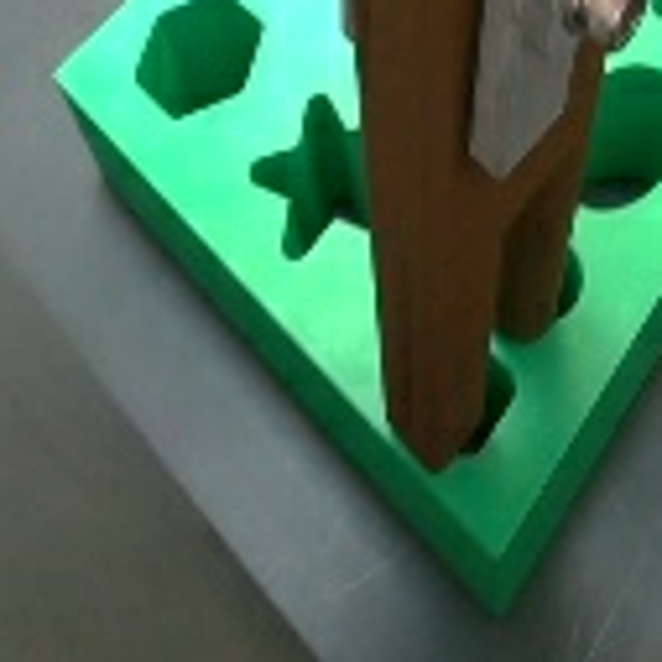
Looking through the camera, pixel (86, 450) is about 29.3 centimetres away.
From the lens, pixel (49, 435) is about 29.0 centimetres away.
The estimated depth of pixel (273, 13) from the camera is 32.8 centimetres.
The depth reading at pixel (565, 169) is 19.2 centimetres.
